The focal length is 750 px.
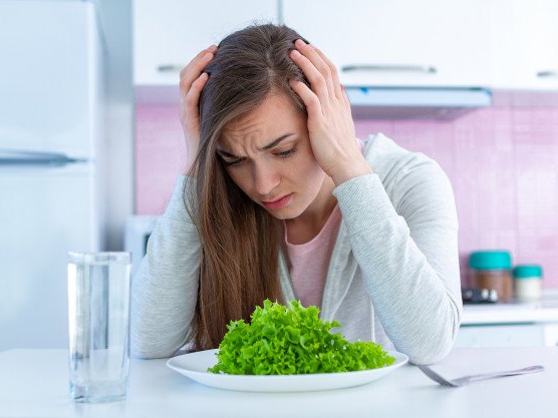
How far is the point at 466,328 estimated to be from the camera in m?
2.34

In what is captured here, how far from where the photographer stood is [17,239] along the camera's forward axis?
2.21 meters

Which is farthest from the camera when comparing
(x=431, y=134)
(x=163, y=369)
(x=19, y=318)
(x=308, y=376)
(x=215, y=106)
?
(x=431, y=134)

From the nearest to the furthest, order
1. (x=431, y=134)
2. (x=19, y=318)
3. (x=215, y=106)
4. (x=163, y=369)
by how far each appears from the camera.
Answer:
(x=163, y=369), (x=215, y=106), (x=19, y=318), (x=431, y=134)

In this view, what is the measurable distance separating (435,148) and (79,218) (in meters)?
1.46

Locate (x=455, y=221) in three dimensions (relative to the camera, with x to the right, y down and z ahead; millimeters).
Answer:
(304, 21, 1293)

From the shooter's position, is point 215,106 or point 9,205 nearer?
point 215,106

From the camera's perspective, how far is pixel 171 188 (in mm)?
2810

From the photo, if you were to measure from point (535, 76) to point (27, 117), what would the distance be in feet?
5.62

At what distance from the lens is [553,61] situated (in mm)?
2652

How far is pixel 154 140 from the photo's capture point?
283 centimetres

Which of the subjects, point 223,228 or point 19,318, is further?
point 19,318

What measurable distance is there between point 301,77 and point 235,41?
0.13 m

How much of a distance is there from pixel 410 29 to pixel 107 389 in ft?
6.84

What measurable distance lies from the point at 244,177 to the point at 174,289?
232 millimetres

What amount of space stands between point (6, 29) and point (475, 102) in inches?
61.1

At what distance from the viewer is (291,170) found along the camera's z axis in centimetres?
128

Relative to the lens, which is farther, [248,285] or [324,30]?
[324,30]

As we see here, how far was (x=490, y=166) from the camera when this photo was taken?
302 cm

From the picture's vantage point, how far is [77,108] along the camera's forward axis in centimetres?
222

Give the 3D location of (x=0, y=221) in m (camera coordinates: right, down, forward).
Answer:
(-0.81, 0.04, 2.20)

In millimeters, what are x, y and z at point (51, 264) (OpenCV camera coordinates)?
(-668, 162, 2214)

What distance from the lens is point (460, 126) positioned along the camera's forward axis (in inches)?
119
